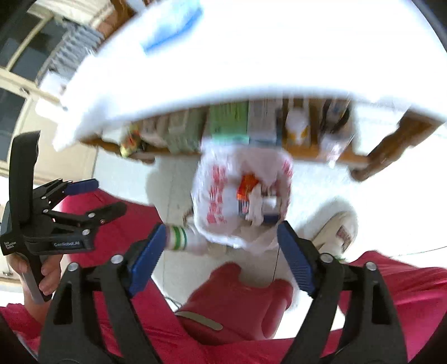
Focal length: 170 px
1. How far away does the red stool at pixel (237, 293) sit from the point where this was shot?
15.0 in
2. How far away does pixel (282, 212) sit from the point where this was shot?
16.3 in
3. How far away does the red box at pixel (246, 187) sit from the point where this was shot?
21.0 in
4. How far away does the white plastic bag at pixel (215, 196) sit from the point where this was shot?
18.9 in
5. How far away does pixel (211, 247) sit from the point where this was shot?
23.0 in
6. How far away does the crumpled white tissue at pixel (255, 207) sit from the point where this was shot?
20.1 in
